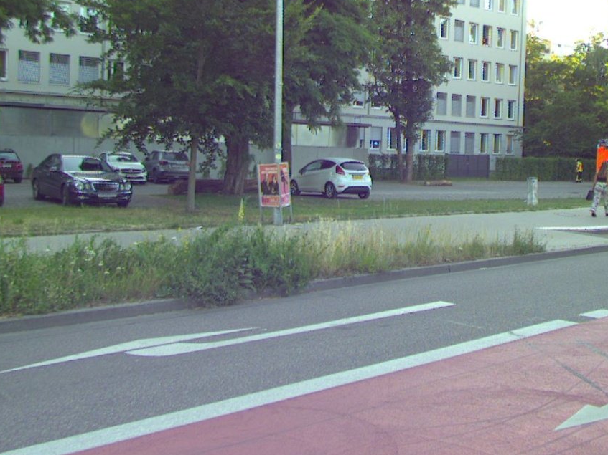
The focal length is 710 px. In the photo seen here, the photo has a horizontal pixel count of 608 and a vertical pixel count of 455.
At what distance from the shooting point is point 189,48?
18.3 meters

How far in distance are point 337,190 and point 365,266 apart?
1555 cm

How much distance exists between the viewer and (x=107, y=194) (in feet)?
64.0

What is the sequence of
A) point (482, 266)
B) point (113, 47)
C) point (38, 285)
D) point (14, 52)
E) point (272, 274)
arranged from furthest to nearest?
1. point (14, 52)
2. point (113, 47)
3. point (482, 266)
4. point (272, 274)
5. point (38, 285)

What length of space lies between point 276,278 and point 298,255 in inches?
20.7

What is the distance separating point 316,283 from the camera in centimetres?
910

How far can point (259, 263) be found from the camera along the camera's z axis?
8695mm

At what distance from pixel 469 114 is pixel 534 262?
54.1 metres

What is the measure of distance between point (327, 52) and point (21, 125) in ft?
62.9

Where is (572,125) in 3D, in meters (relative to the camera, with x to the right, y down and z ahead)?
(23.63, -8.66, 61.48)

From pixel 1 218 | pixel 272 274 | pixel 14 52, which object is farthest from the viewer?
pixel 14 52

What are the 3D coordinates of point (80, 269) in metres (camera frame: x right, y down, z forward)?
(-2.36, 0.42, 7.69)

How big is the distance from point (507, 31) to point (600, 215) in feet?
163

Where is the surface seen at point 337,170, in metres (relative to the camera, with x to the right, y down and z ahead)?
(1.20, -1.95, 25.30)

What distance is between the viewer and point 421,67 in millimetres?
40228

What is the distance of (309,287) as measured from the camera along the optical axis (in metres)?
8.98

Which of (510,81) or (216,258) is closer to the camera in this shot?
(216,258)

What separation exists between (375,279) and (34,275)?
4.40 m

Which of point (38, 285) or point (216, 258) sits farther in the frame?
point (216, 258)

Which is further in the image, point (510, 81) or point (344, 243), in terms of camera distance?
point (510, 81)

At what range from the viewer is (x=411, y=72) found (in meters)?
41.3

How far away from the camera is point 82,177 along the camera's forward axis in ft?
64.1

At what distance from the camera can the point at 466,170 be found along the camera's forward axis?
51386 mm
